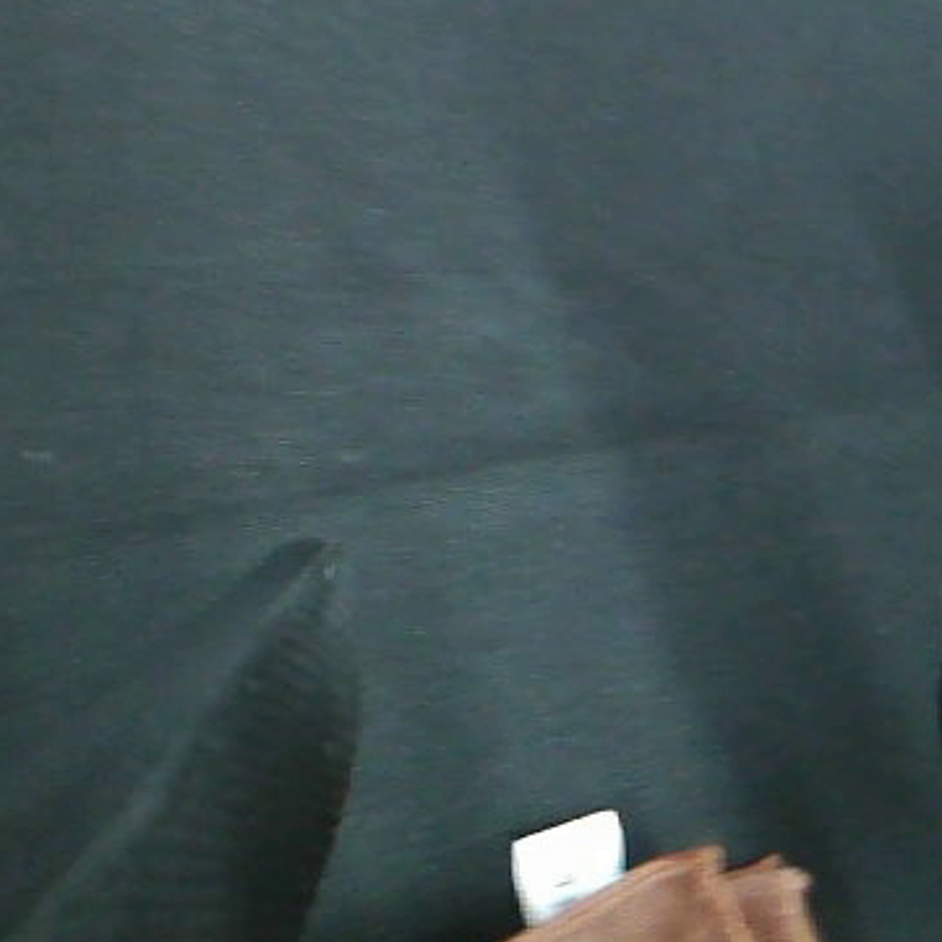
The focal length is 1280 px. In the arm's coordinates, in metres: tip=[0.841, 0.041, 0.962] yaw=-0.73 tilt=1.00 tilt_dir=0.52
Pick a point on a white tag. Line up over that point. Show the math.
White tag: pixel (570, 862)
Where the gripper would land: (179, 906)
Offset right in the image ≈ 0.093 m
Offset up in the image ≈ 0.015 m
Image right, in the arm's axes = (cos(yaw), sin(yaw)) = (cos(-0.73), sin(-0.73)) = (0.745, -0.667)
Image up, in the arm's axes = (-sin(yaw), cos(yaw)) = (0.667, 0.745)
Move = offset right * image right + offset up * image up = 0.093 * (0.745, -0.667) + 0.015 * (0.667, 0.745) = (0.079, -0.051) m
Target = tip + move = (0.841, 0.041) + (0.079, -0.051) = (0.920, -0.010) m
Length of the move = sqrt(0.079^2 + (-0.051)^2) = 0.094 m
Lined up before the move (within 0.02 m)? 0.094 >= 0.02, so no
